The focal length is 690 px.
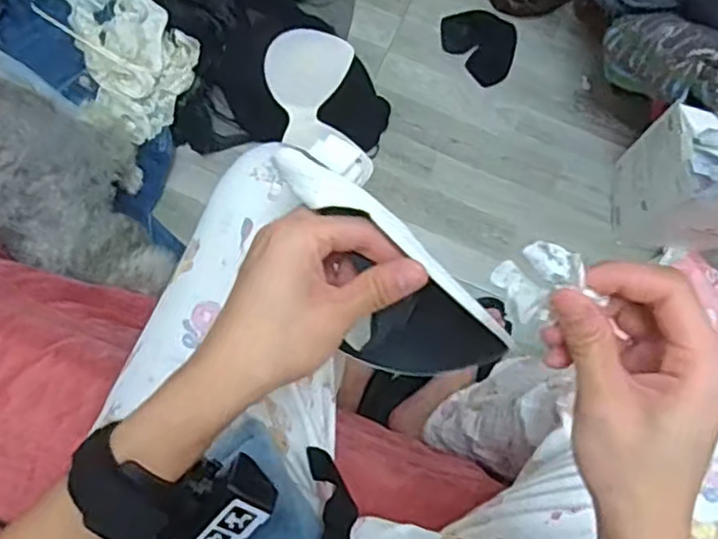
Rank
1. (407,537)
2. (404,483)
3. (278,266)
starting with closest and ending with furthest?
(278,266), (407,537), (404,483)

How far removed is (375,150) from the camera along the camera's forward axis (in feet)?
3.426

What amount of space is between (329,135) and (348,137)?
0.031 metres

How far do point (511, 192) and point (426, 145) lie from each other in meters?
0.147

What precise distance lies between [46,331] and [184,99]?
522 mm

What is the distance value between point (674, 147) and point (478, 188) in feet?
0.945

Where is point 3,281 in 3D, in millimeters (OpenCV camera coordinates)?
(-364, 11, 693)

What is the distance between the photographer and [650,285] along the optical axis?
29.1 centimetres

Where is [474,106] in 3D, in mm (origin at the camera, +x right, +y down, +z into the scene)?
(178, -253, 1054)

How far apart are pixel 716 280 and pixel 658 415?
760 mm

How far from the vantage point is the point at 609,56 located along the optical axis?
2.857 ft

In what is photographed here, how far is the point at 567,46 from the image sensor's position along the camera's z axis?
3.491ft

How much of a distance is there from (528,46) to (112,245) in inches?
27.19

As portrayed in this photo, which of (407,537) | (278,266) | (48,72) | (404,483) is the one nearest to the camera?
(278,266)

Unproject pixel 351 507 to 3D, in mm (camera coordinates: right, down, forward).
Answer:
(-6, 167, 495)

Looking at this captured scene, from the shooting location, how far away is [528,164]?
104.6cm

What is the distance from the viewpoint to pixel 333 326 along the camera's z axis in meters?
0.331

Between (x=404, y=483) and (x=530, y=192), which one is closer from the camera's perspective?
(x=404, y=483)

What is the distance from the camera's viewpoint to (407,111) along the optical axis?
1.049 metres

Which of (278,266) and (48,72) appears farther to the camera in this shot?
(48,72)

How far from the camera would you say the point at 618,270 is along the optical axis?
297 millimetres

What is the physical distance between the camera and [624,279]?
0.971 ft
